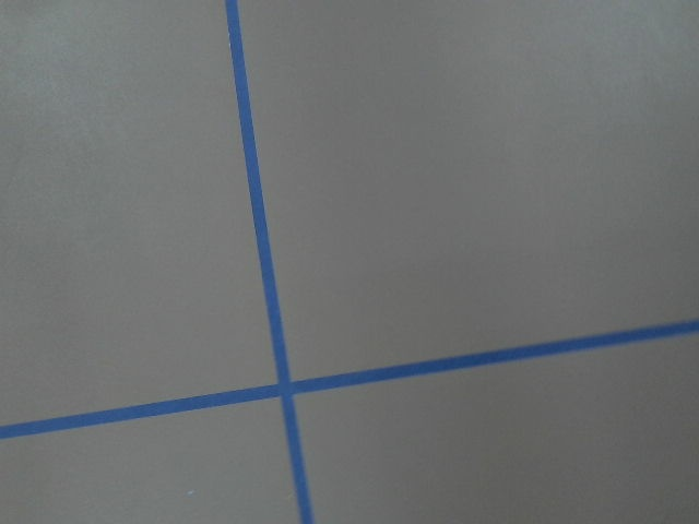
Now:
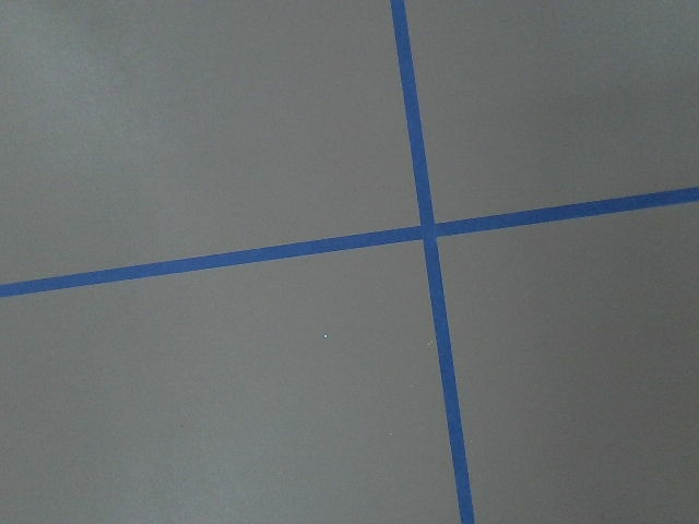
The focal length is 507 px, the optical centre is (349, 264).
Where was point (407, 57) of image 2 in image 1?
[264, 229]
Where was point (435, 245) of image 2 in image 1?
[291, 402]
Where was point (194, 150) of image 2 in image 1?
[66, 313]
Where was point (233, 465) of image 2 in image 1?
out of view
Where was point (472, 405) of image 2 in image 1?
out of view
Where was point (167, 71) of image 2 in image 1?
[42, 239]
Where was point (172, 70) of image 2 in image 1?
[46, 238]
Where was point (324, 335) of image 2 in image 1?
[189, 491]
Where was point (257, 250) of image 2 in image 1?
[124, 409]
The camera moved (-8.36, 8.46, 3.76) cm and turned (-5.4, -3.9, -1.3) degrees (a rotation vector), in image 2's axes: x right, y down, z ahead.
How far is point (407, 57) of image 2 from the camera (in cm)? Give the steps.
Same point in image 1: (264, 229)
Lens distortion: small
With the camera's turn undone = (264, 229) rotated by (5.4, 3.9, 1.3) degrees = (300, 180)
Parallax in y = 180 - 57 = 123 px
Pixels from centre = 180 - 264 = -84 px
Depth = (focal length * move down - pixels from centre * move ahead) / parallax = (507 * 8.46 - (-84) * 3.76) / 123 = (4289.22 - (-315.84)) / 123 = 4605.06 / 123 = 37.4 cm
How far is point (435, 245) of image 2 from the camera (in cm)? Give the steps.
Same point in image 1: (291, 402)
Lens distortion: small
With the camera's turn undone = (291, 402) rotated by (5.4, 3.9, 1.3) degrees = (324, 350)
Parallax in x = 324 - 435 = -111 px
Pixels from centre = 324 - 349 = -25 px
Depth = (focal length * move right - pixels from centre * move ahead) / parallax = (507 * (-8.36) - (-25) * 3.76) / (-111) = (-4238.52 - (-94)) / (-111) = -4144.52 / (-111) = 37.3 cm
